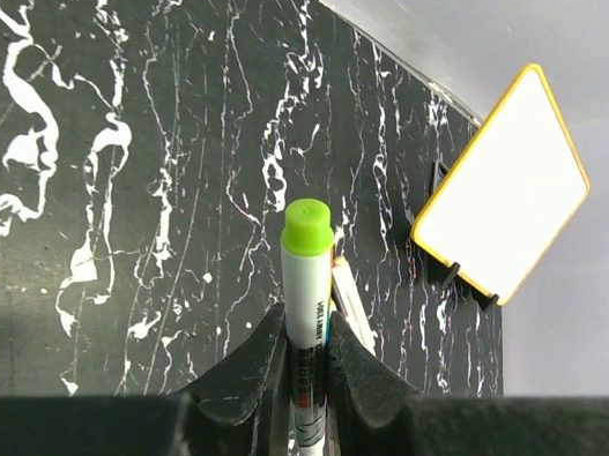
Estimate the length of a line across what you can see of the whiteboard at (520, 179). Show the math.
True size ≈ 19.5 cm
Opposite edges: (460, 263), (562, 122)
Size in pixels = √((562 - 460)² + (263 - 122)²) = 174 px
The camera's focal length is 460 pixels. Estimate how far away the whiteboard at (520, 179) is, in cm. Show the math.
Distance = focal length × true size / size in pixels = 460 × 19.5 / 174 = 51.6 cm
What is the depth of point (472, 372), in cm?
63.7
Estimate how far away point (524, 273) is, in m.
0.646
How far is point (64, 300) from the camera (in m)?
0.227
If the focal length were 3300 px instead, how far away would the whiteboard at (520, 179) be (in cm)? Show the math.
Distance = focal length × true size / size in pixels = 3300 × 19.5 / 174 = 369.8 cm
